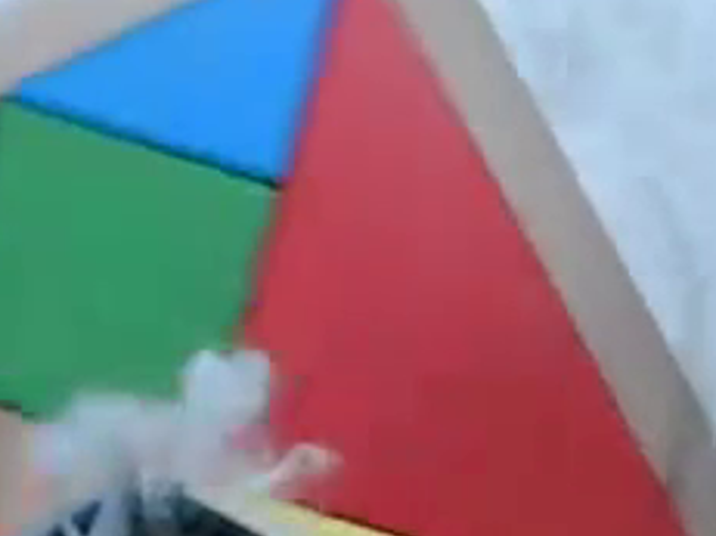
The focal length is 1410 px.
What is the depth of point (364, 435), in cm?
16.5
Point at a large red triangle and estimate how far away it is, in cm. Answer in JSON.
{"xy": [410, 320], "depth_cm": 16.6}
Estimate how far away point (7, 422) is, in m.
0.159
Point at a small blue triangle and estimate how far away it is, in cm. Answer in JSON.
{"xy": [203, 82], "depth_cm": 16.4}
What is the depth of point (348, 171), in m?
0.166
